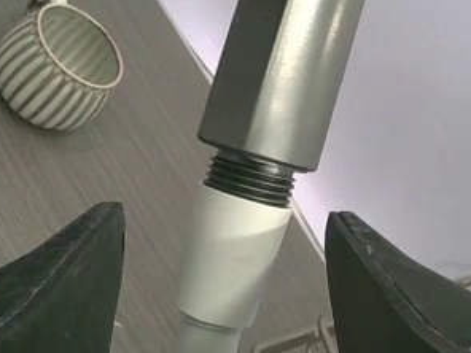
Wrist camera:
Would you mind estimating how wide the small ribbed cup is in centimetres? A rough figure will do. About 9 centimeters.
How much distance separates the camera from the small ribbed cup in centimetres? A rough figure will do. About 48 centimeters.
